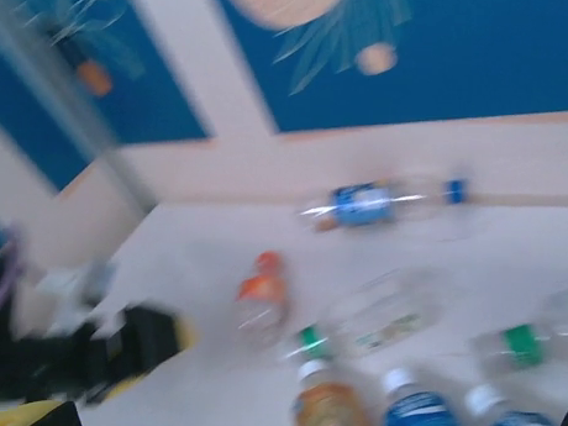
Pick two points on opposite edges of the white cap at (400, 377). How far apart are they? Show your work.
Actual span: about 2.8 cm
Opposite edges: (383, 385), (410, 373)
Apparent span = sqrt((410 - 383)^2 + (385 - 373)^2) = 30 px
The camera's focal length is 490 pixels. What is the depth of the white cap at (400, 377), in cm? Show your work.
Distance = focal length * actual span / apparent span = 490 * 2.8 / 30 = 45.7 cm
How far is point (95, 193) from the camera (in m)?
0.919
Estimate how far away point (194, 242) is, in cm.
82.3
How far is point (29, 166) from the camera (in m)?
0.812
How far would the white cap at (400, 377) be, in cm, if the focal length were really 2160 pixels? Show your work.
Distance = focal length * actual span / apparent span = 2160 * 2.8 / 30 = 201.6 cm
